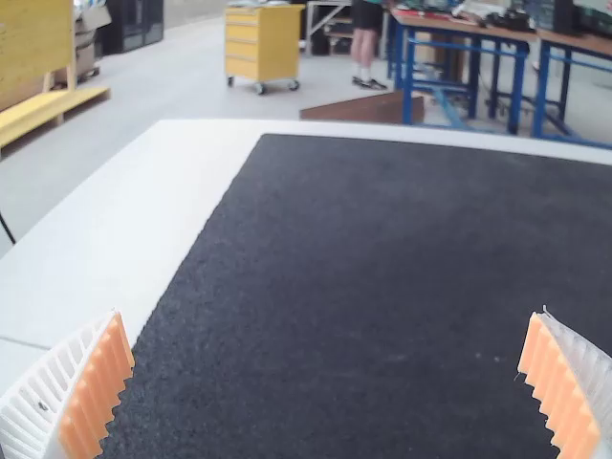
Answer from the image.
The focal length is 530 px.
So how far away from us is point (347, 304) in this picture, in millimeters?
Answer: 483 millimeters.
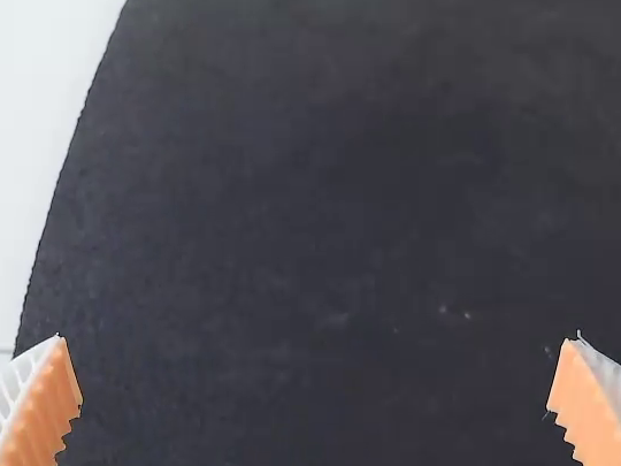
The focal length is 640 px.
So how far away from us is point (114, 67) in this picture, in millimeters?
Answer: 567 millimeters.
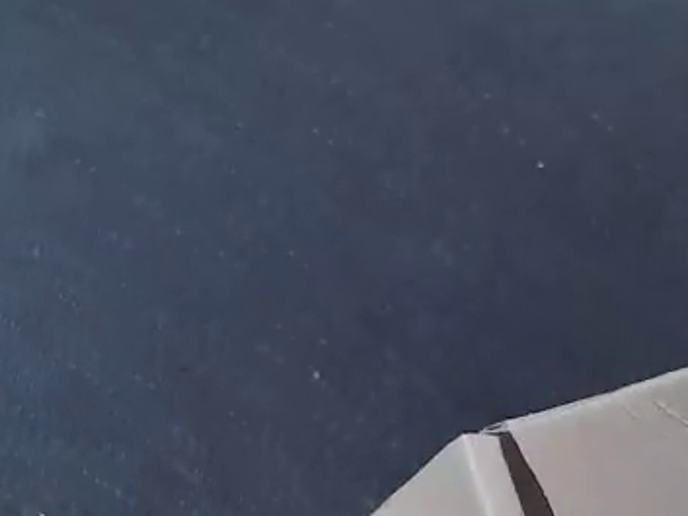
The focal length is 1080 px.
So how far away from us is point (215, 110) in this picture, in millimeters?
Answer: 298 millimeters.
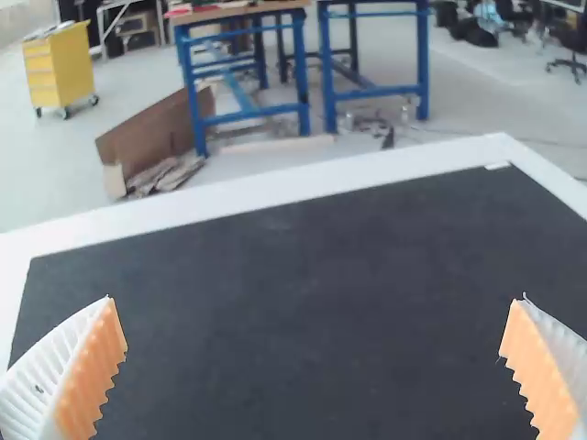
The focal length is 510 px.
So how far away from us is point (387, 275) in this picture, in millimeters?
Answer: 730 millimeters.
